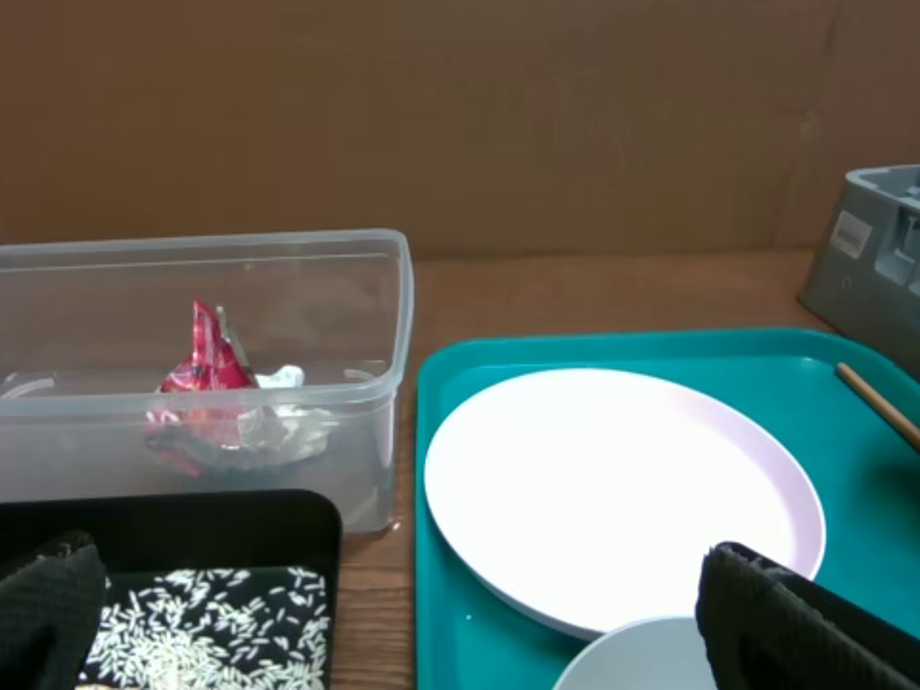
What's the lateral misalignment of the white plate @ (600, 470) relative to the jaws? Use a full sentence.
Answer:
In the left-right direction, the white plate @ (600, 470) is displaced from the claw by 10.7 centimetres to the right.
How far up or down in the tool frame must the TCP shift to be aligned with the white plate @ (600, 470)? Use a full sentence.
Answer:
The gripper's vertical error to the white plate @ (600, 470), expressed in its own frame, is 13.7 centimetres down.
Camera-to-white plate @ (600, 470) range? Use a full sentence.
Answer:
In this image, the depth of the white plate @ (600, 470) is roughly 33.9 centimetres.
